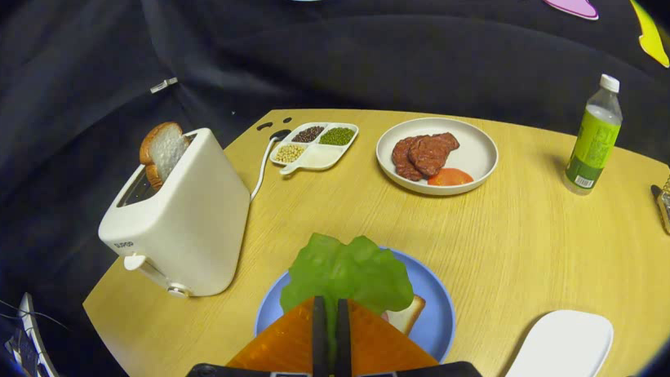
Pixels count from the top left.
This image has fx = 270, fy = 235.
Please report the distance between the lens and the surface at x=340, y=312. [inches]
4.6 in or so.

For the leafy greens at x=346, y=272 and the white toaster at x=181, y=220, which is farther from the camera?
That's the white toaster.

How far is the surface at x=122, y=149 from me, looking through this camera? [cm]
Roughly 61.5 cm from the viewpoint.

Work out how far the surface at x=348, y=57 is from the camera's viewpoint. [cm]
Roughly 55.9 cm.

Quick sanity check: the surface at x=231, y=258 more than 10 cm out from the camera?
yes

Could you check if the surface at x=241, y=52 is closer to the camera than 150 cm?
yes

